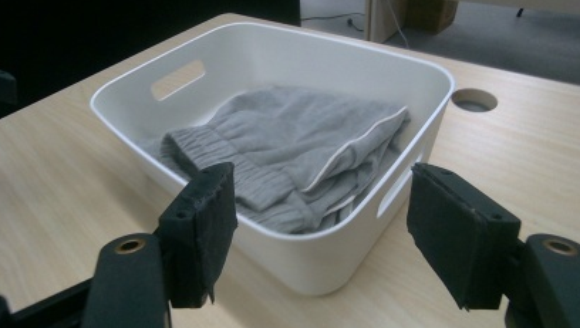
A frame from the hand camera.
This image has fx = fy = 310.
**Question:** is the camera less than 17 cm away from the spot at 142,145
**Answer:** No

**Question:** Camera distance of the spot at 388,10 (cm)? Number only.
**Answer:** 175.0

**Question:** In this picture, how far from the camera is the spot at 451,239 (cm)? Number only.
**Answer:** 7.7

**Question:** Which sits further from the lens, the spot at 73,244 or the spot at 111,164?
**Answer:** spot at 111,164

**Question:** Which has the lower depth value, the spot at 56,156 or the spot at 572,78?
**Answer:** spot at 56,156

